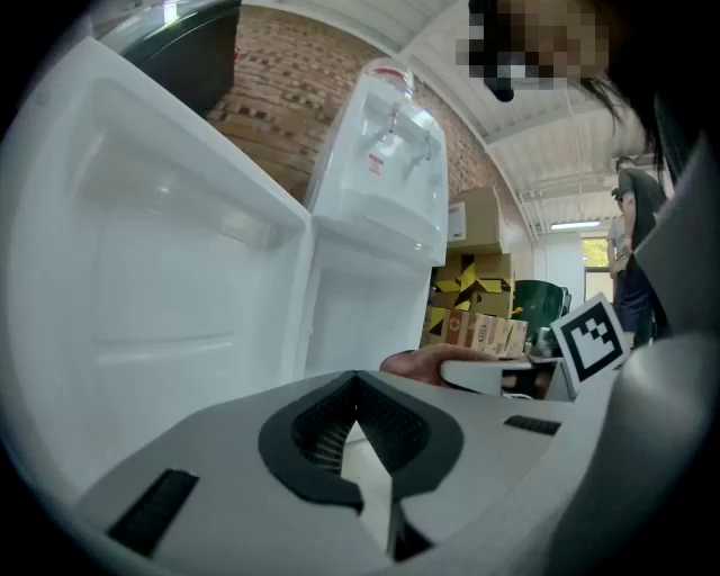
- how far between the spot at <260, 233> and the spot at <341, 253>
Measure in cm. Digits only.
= 14.1
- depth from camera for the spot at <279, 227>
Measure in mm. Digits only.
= 189
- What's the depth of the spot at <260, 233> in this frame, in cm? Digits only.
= 17.4
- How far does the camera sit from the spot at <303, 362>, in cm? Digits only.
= 22.6
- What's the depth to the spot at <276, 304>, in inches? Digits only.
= 7.9
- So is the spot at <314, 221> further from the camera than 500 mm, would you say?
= No
